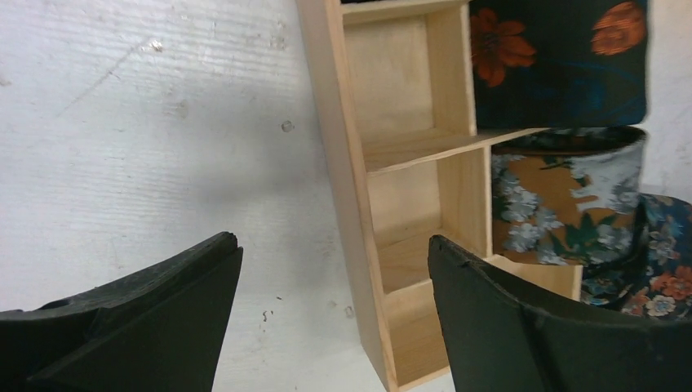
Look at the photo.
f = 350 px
Input: How much do the fingers need to go left or right to get in line with the wooden compartment box near x=407, y=147?
Output: 1.7 in to the right
Input: In the approach direction, what's the distance between the fingertips and the wooden compartment box near x=407, y=147?
Output: 3.1 in
